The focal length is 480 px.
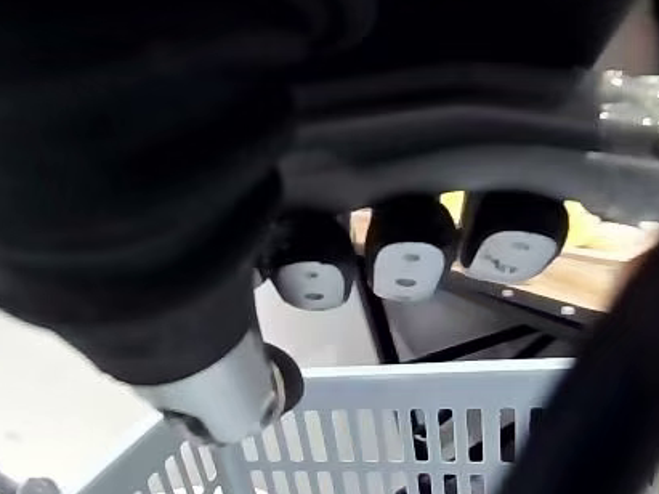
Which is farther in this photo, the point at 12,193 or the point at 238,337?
the point at 238,337

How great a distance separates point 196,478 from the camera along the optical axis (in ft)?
0.900

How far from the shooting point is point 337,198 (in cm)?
9.5

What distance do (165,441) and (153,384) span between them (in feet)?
0.681

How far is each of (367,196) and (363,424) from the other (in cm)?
21.0

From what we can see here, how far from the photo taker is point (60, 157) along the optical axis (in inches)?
1.95

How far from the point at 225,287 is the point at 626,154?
2.21 inches

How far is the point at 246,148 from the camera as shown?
5.5cm

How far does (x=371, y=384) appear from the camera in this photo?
26.7cm

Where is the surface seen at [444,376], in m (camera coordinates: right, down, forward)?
(0.064, 0.071, 0.261)

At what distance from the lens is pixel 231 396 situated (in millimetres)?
89

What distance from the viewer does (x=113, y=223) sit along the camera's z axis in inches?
2.08

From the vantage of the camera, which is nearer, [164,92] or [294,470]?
[164,92]

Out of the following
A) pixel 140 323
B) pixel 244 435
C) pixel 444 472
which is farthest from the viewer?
pixel 444 472

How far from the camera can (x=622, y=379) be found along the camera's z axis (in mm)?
40

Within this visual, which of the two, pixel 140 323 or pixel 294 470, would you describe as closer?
pixel 140 323

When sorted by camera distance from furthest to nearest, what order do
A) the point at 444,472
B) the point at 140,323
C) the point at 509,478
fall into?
the point at 444,472 → the point at 140,323 → the point at 509,478

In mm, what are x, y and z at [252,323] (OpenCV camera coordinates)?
(-13, 13, 78)

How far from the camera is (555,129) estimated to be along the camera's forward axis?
0.073m

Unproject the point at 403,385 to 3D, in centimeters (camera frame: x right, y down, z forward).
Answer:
(4.2, 7.8, 26.6)

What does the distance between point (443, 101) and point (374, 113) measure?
10 millimetres

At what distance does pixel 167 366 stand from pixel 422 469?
0.237m
